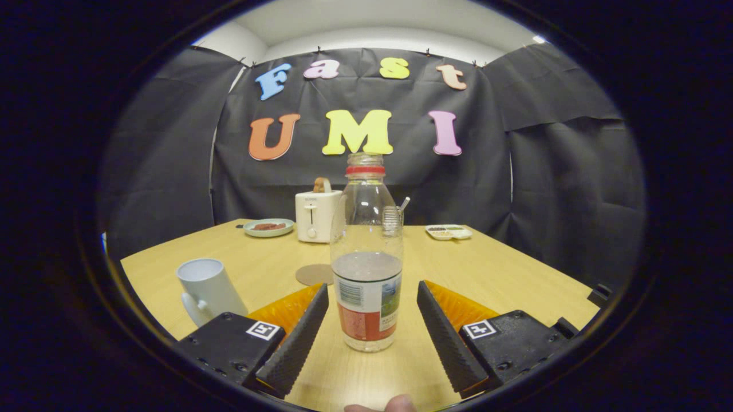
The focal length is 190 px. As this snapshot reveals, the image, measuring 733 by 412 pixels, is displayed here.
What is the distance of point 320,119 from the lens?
32.97 inches

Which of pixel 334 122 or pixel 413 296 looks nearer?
pixel 413 296

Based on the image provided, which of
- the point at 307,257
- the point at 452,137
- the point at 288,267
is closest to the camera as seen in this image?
the point at 288,267

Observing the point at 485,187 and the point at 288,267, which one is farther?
the point at 485,187

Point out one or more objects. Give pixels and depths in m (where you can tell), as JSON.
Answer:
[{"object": "white cup", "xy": [207, 289]}, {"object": "round coaster", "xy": [312, 274], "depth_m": 0.338}, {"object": "wooden bench", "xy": [492, 269], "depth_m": 0.331}]

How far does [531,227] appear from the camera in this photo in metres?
0.710

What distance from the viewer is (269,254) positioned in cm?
41.0

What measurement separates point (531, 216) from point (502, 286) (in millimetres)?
751

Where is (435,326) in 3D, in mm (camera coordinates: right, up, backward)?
(41, -83, -94)

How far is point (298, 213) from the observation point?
508mm

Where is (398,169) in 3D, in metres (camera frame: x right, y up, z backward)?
(0.124, 0.233, -0.838)

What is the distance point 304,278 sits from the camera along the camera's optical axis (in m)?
0.317

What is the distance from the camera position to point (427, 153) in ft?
2.737

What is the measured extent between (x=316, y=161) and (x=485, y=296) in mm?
873

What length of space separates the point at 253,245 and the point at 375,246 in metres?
0.478

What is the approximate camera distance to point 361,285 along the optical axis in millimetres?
134

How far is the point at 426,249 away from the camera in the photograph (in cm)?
45.7

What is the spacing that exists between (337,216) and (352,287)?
6.6 cm
